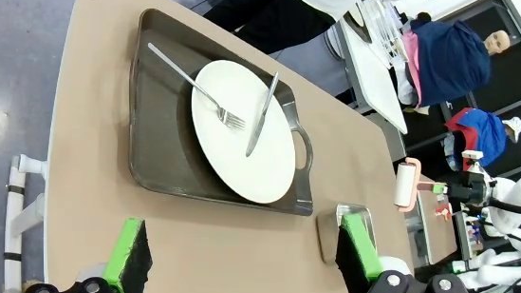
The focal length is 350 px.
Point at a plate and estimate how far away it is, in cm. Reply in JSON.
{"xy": [261, 177], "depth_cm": 56.6}
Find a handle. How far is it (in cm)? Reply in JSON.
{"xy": [158, 52], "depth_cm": 48.0}
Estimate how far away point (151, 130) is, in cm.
45.4
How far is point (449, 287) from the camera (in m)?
0.09
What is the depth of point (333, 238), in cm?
66.7
